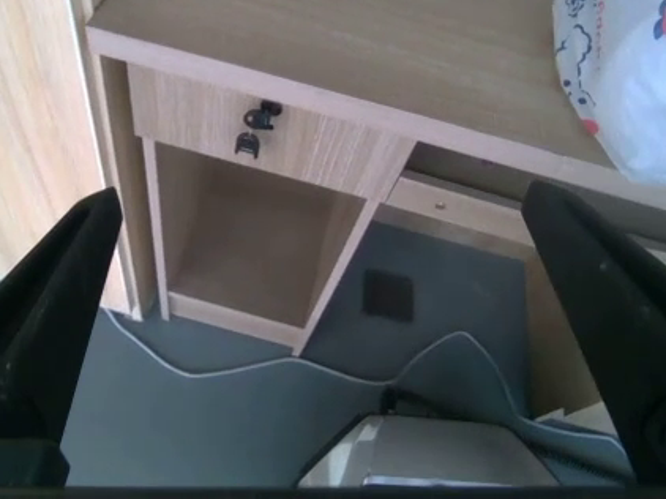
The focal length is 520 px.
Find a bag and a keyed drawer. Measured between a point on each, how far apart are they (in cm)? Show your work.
Bag: at (662, 87), depth ~ 38.9 cm
Keyed drawer: at (322, 150), depth ~ 53.8 cm
Gap across the image ~ 24.3 cm
Depth gap = 53.8 - 38.9 = 14.9 cm
Straight-line distance = sqrt(gap across the image**2 + depth gap**2) = sqrt(24.3**2 + 14.9**2) = 28.5 cm
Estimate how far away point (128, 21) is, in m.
0.48
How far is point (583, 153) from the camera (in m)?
0.46
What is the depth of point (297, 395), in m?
1.01
